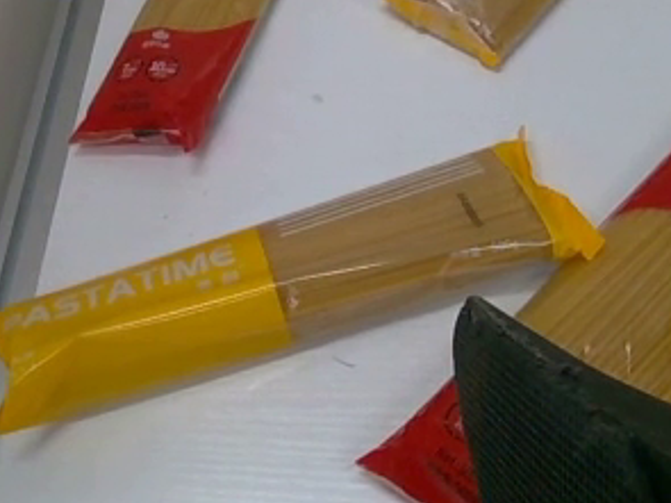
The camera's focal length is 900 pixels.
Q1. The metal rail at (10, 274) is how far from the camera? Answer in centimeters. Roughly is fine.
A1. 52 cm

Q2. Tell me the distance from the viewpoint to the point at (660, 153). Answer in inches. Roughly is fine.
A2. 19 in

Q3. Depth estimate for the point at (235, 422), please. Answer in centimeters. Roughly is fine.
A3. 44 cm

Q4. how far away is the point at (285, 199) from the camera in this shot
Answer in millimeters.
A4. 501 mm

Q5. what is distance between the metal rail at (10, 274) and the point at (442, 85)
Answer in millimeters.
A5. 278 mm

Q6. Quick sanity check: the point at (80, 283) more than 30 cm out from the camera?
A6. yes

